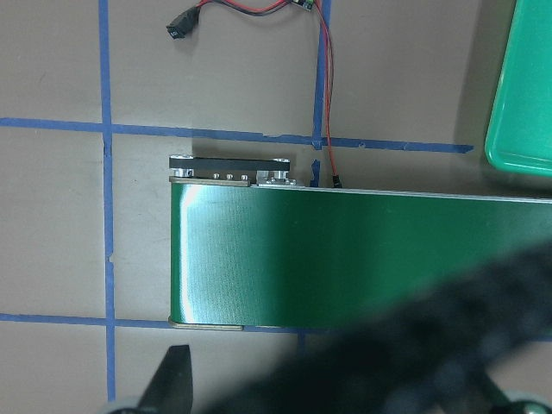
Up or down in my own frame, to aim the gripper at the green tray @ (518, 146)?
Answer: up
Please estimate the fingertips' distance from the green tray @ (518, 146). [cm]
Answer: 43.3 centimeters
